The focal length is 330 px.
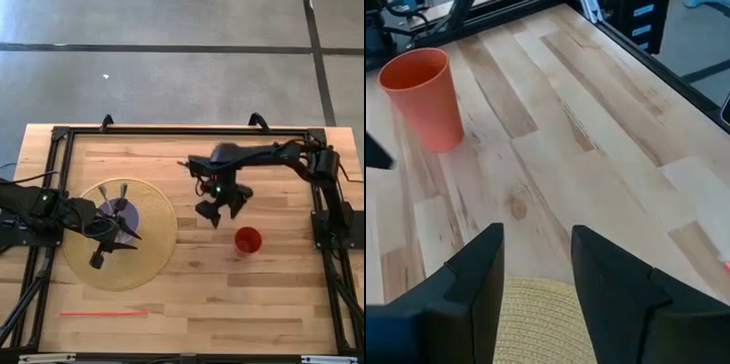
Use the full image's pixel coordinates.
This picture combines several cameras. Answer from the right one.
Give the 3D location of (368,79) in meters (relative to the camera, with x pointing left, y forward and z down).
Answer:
(0.326, 0.563, -0.187)

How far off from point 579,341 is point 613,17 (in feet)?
2.168

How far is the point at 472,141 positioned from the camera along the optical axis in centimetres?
43.3

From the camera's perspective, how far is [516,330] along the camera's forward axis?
0.908 ft

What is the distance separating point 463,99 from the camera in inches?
19.51

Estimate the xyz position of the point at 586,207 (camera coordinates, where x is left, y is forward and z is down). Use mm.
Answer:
(-39, 352, 27)

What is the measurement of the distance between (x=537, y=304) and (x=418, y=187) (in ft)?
0.681

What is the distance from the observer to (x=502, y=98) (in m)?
0.488

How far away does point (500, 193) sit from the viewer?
1.224ft

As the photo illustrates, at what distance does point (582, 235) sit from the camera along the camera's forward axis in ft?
0.323

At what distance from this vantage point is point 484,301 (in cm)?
6.6

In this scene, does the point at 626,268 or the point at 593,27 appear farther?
the point at 593,27

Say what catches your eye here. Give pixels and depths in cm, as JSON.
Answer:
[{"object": "cup", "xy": [423, 96], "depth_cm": 34.5}]

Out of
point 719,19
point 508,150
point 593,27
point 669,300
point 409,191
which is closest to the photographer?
point 669,300

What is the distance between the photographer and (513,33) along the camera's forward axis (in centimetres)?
61.0

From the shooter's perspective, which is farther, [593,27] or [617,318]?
[593,27]

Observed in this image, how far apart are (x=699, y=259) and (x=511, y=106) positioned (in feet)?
1.008

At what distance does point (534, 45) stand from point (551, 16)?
0.106 metres
